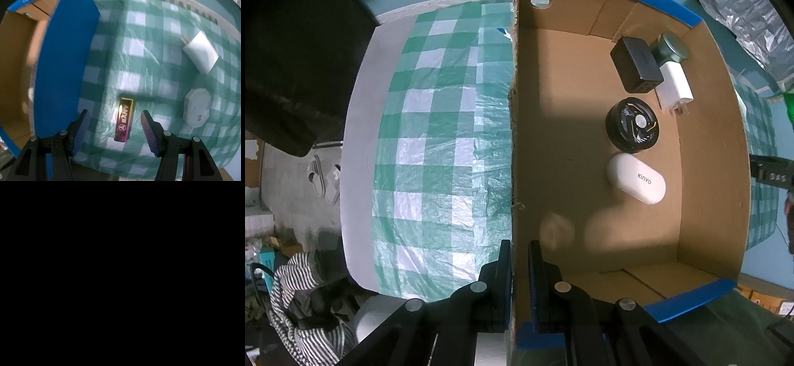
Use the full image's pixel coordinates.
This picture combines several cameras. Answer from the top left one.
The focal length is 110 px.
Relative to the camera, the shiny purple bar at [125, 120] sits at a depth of 17 centimeters.
